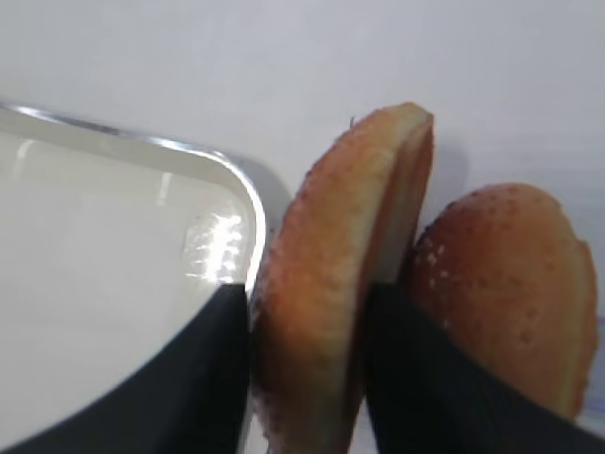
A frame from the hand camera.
(1) I wonder if the surface at [341, 242] is further away from the camera than the white tray near [82, 247].
Solution: no
(2) Is the camera closer to the surface at [528, 277] than to the surface at [301, 18]?
Solution: yes
(3) Along the viewing direction, how far away is the surface at [163, 109]? Tell me briefly.
Solution: It's 22.4 cm away.
(4) Tell me the distance from the viewpoint to the surface at [123, 166]. Tell me briefly.
Solution: 22.4 cm, roughly.
(5) How far is the surface at [133, 423] from where the picture was taken? Tell me briefly.
Solution: 6.9 cm, roughly.
(6) Give the depth of the surface at [8, 255] relative to the camera. Tell me briefly.
Solution: Roughly 22.8 cm from the viewpoint.
(7) What distance is there between the surface at [341, 242] and the white tray near [82, 247]? Tell me briefly.
Solution: Close to 15.6 cm.
